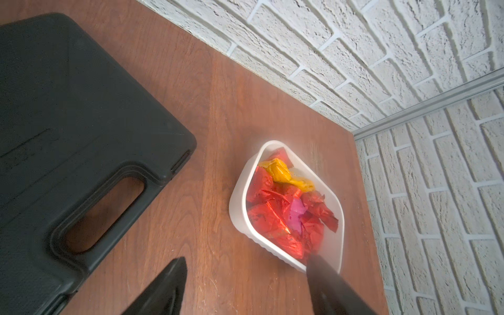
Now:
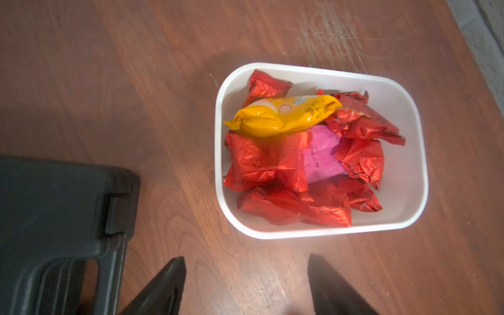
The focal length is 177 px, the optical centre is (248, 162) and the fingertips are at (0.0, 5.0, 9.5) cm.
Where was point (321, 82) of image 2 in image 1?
[307, 175]
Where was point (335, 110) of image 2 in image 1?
[312, 190]
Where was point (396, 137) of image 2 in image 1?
[335, 221]
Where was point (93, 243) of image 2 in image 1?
[167, 170]
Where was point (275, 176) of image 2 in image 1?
[275, 203]
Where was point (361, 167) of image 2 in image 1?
[310, 236]
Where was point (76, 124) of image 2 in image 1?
[166, 100]
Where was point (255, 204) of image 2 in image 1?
[258, 212]
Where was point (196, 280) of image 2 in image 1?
[178, 252]
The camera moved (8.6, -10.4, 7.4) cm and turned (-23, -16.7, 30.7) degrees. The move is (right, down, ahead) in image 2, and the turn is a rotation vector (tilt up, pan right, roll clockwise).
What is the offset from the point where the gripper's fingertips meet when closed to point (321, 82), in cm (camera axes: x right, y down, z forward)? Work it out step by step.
Match in image 1: (307, 175)
Lens distortion: small, but non-square pixels can throw off triangulation
Depth by eye ≈ 20.8 cm
Right of the camera ≈ 8.7 cm
Down from the camera ≈ -8.9 cm
Offset = (right, down, depth) - fingertips = (8.7, -8.9, 20.8) - (0.0, 5.0, 9.5) = (8.7, -13.9, 11.3) cm
Is that point where the fingertips would close? no
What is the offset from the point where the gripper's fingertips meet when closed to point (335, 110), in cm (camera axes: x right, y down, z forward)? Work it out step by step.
Match in image 1: (312, 190)
Lens distortion: small, but non-square pixels can throw off triangulation
Depth by eye ≈ 18.6 cm
Right of the camera ≈ 9.2 cm
Down from the camera ≈ -5.1 cm
Offset = (right, down, depth) - fingertips = (9.2, -5.1, 18.6) - (0.0, 5.0, 9.5) = (9.2, -10.1, 9.1) cm
Is that point where the fingertips would close? no
